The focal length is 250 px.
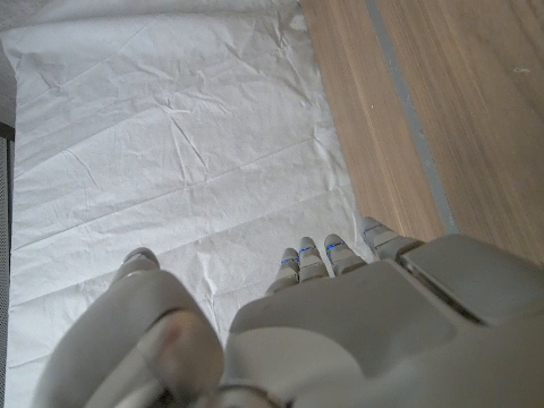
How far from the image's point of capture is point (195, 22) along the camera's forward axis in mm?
601

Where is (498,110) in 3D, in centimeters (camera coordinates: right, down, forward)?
(12.6, -4.8, 15.8)

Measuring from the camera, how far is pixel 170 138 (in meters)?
0.57

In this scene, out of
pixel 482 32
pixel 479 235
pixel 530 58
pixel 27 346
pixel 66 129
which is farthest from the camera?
pixel 66 129

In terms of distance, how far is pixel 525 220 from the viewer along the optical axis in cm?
15.5

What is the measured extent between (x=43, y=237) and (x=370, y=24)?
29.64 inches

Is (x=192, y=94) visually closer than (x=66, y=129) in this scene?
Yes

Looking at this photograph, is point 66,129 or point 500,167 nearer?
point 500,167

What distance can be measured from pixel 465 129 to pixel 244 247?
382 millimetres

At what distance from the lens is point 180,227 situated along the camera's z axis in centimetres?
52.2

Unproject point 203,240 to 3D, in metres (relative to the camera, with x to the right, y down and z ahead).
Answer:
(-0.144, 0.071, 0.508)

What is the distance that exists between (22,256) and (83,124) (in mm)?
337

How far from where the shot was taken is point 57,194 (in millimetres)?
579

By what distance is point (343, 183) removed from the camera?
0.51 metres

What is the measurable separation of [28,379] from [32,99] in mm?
672

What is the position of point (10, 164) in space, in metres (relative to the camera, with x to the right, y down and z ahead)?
(-1.423, -0.197, 1.240)

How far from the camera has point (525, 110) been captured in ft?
0.47

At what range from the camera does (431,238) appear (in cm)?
25.8

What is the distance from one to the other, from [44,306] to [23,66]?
2.147 ft

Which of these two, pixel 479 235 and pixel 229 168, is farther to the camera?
pixel 229 168

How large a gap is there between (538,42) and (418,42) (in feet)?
0.32

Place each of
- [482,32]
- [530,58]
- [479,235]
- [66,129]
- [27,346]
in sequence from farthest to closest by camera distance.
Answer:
[66,129]
[27,346]
[479,235]
[482,32]
[530,58]

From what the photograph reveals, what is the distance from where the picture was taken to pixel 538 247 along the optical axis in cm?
15.1
